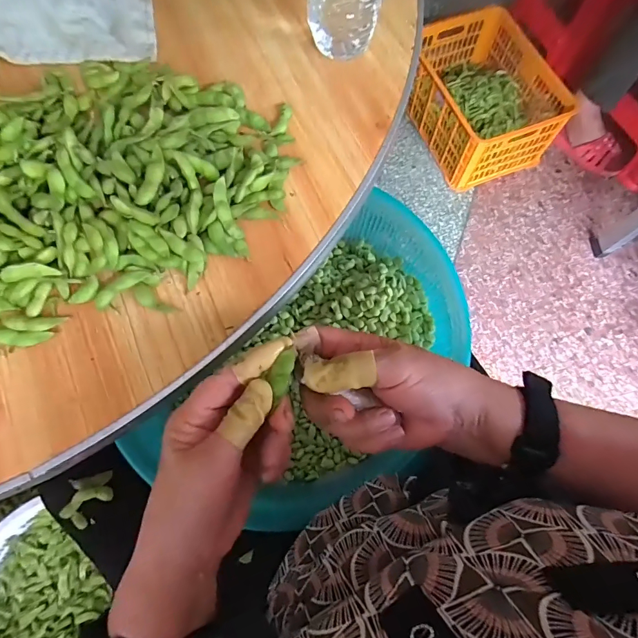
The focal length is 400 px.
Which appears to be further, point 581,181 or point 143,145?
point 581,181

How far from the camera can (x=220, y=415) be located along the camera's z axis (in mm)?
251

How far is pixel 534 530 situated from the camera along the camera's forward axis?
215 mm

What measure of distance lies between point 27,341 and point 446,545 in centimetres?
33.2

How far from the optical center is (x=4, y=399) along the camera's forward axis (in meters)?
0.300

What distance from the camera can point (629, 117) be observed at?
1139mm

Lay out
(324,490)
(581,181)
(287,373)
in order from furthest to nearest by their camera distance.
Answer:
(581,181) → (324,490) → (287,373)

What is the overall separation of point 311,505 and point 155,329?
0.867ft

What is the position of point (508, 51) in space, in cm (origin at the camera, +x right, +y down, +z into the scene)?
(58.0, -82.0, 121.7)

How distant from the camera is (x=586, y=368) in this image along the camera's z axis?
1066mm

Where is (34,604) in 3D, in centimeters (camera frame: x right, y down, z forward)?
(-49.9, 50.1, 69.6)

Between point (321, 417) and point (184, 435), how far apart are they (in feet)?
0.278

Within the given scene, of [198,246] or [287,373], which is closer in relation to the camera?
[287,373]

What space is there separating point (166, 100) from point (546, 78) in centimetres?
119.1

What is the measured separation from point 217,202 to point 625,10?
4.259 ft

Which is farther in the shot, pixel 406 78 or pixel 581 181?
pixel 581 181

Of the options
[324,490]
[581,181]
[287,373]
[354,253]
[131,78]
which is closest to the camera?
[287,373]

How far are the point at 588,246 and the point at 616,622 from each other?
4.131 feet

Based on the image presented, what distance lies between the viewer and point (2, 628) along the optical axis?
0.699 meters

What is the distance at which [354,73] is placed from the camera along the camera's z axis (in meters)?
0.397

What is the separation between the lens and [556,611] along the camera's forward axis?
0.548 ft

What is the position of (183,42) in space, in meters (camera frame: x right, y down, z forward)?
(-0.142, -0.289, 0.412)

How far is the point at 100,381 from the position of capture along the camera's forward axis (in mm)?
304
